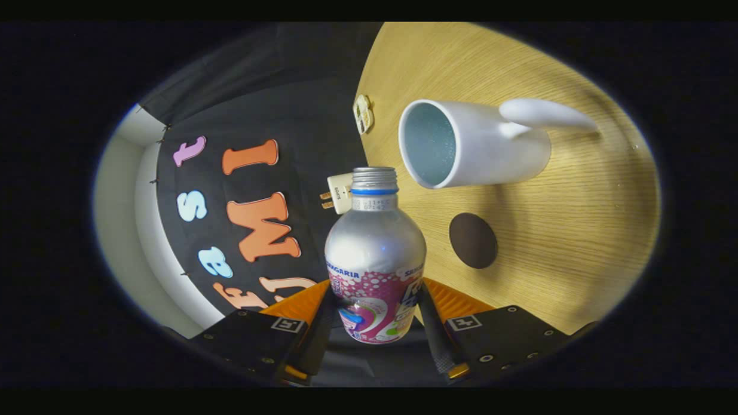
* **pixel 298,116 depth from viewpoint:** 60.9 centimetres
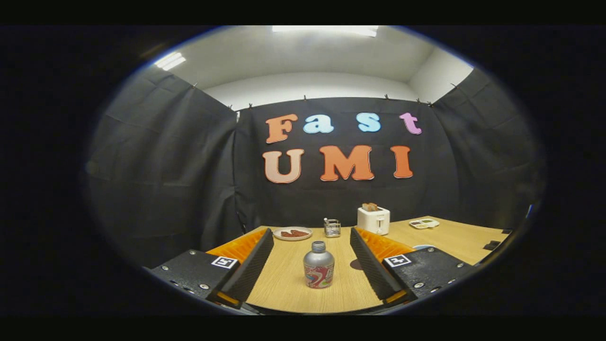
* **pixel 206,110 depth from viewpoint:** 82.7 centimetres
